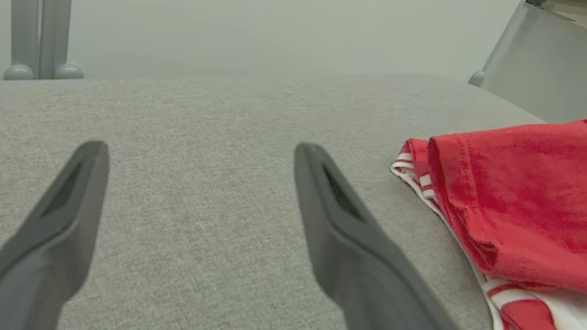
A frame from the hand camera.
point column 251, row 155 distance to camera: 31.5 cm
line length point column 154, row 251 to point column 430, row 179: 19.7 cm
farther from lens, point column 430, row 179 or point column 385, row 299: point column 430, row 179
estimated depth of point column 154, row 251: 21.6 cm
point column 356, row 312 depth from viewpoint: 8.0 cm
